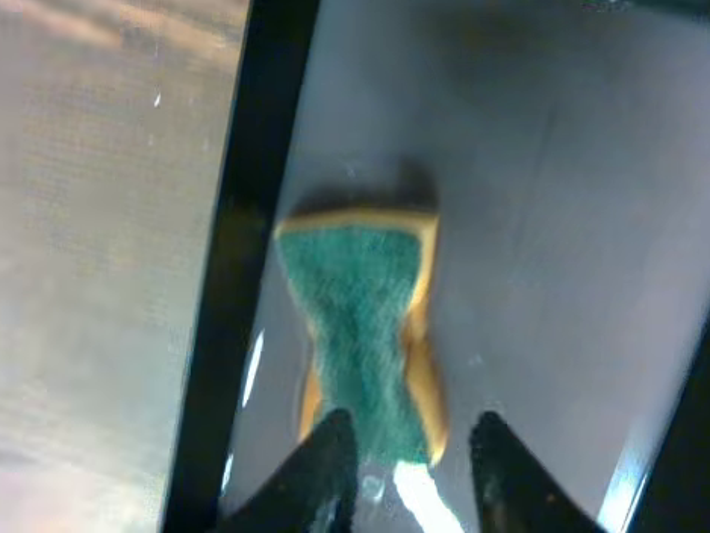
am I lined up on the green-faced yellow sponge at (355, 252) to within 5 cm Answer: Yep.
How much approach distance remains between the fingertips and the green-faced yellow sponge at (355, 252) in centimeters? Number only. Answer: 7.5
